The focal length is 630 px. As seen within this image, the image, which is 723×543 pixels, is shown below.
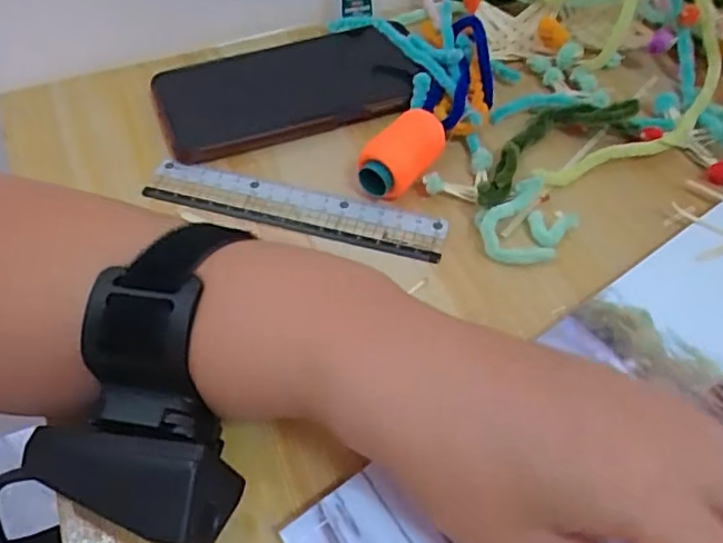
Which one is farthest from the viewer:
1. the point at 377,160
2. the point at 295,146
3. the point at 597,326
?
the point at 295,146

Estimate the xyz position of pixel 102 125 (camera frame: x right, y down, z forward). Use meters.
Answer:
(-0.161, -0.091, 0.393)

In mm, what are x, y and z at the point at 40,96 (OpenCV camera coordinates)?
(-195, -107, 384)

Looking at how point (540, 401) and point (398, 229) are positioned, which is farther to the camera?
point (398, 229)

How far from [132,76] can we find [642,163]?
0.303 m

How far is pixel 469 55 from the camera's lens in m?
0.376

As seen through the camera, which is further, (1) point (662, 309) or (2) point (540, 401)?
(1) point (662, 309)

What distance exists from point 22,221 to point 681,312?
277 mm

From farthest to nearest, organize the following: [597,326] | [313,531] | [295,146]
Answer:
[295,146], [597,326], [313,531]

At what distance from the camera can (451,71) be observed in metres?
0.372

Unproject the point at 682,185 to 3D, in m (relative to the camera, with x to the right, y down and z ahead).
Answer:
(0.171, -0.046, 0.337)

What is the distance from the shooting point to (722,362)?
0.884 ft

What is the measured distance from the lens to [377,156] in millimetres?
318

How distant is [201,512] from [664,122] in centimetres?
31.7

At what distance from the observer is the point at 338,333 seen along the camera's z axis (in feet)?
0.651

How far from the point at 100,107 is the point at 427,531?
313mm

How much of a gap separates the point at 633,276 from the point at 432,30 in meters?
0.221

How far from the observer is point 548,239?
0.313m

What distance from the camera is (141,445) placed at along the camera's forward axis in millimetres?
203

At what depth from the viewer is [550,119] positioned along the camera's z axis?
0.361 metres

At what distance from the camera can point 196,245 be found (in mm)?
216

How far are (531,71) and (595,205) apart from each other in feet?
0.389
